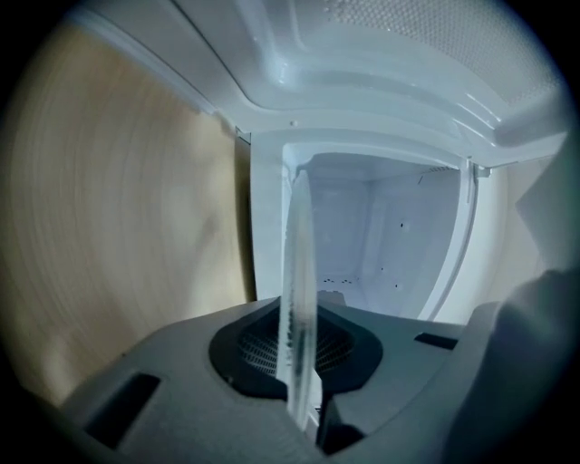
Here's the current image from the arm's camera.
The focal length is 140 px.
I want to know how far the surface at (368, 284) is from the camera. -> 0.313 m
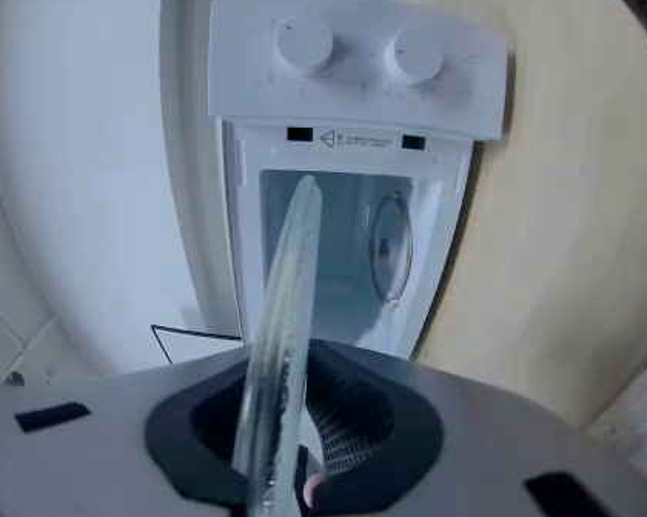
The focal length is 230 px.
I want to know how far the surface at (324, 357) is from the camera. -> 0.094 m
